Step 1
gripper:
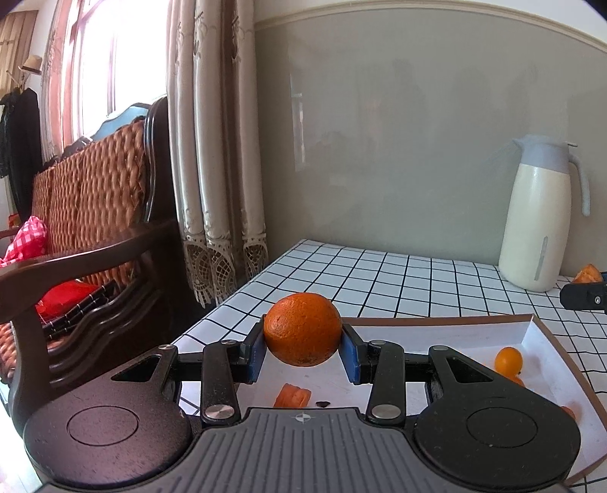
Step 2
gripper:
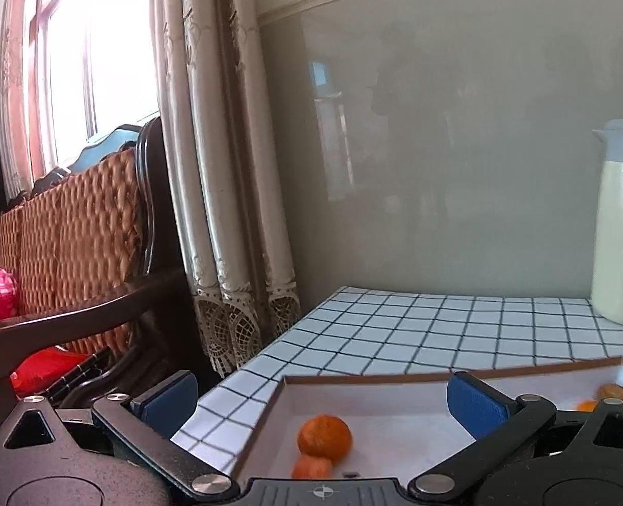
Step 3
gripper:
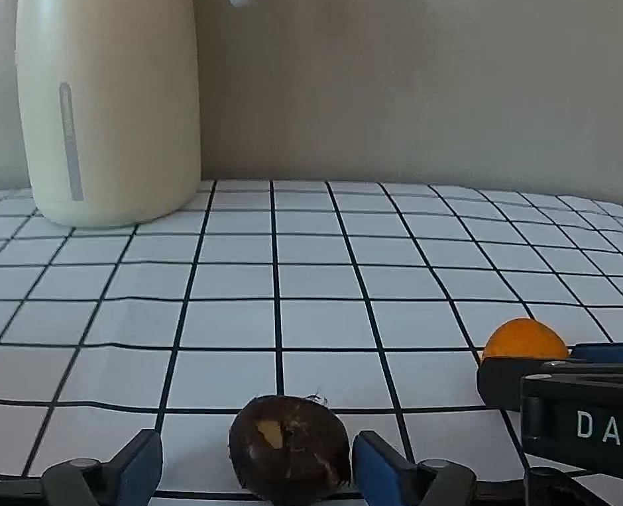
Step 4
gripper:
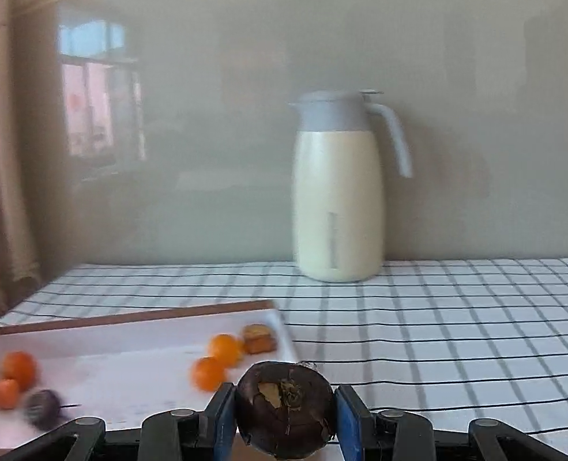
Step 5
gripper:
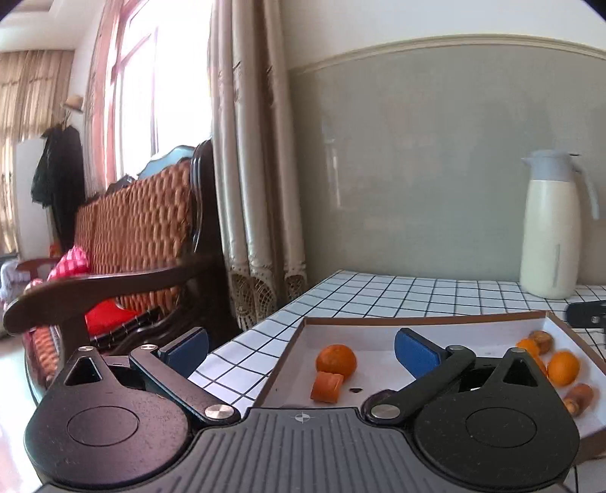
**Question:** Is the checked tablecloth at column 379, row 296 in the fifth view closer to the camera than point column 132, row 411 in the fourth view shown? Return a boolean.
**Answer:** False

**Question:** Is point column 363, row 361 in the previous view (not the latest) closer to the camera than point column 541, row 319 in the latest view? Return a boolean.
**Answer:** False

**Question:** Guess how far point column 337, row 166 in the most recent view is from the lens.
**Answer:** 0.662 m.

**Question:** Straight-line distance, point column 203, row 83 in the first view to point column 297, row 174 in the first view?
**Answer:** 0.293 m.

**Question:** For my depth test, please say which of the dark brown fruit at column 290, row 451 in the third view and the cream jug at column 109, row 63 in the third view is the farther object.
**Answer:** The cream jug.

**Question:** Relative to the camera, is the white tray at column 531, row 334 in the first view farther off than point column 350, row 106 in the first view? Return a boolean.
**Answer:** False

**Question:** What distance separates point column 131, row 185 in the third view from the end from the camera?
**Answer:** 0.312 m.

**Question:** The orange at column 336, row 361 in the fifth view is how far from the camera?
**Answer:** 0.270 m.

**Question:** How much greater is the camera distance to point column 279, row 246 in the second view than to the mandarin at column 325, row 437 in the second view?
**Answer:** 0.411 m.

